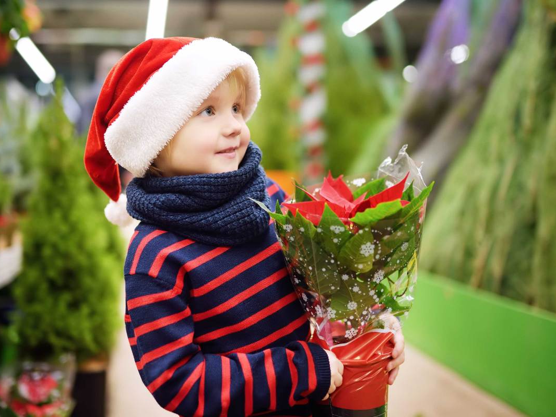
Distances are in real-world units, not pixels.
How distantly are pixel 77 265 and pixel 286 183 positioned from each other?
2.38m

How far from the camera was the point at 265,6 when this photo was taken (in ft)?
32.8

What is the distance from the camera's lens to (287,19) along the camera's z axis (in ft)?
18.1

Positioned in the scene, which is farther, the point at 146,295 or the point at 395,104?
the point at 395,104

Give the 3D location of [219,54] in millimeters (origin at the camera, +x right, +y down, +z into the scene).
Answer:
(-112, -295, 991)

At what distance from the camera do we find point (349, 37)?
5.14 meters

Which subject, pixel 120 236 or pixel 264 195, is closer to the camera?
pixel 264 195

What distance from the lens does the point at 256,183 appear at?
3.42ft

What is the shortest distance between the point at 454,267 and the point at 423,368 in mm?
557

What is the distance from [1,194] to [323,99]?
10.5 ft

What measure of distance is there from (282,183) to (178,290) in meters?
3.64

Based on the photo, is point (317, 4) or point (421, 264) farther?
point (317, 4)

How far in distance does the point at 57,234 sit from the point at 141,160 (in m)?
1.60

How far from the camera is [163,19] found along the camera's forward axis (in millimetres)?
9427

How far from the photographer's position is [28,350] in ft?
7.78

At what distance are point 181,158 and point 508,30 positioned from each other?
264 centimetres

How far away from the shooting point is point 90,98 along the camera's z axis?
18.4 feet

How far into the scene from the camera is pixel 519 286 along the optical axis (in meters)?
2.21

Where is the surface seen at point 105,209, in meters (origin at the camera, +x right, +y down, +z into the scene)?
(-0.40, 0.00, 1.21)

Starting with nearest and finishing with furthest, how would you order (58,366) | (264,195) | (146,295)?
(146,295) < (264,195) < (58,366)

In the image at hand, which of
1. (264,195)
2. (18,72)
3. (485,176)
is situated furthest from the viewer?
(18,72)

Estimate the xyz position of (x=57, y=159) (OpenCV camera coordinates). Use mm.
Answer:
(-1028, -227, 2422)

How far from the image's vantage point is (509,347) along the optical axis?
2.19m
